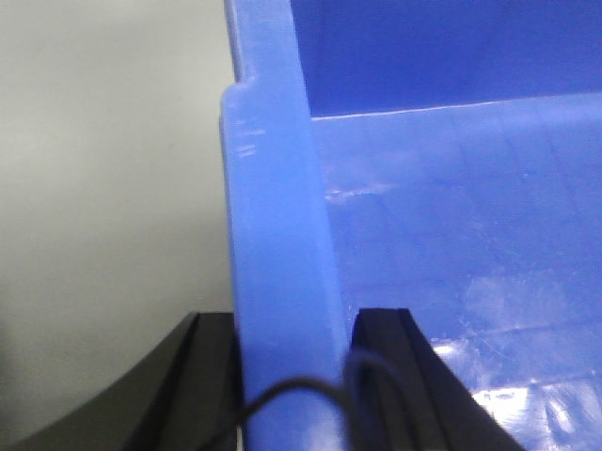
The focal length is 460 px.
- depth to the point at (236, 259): 92 mm
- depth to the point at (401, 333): 93 mm
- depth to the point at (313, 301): 90 mm
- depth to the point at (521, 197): 299 mm
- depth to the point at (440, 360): 87 mm
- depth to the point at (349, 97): 297 mm
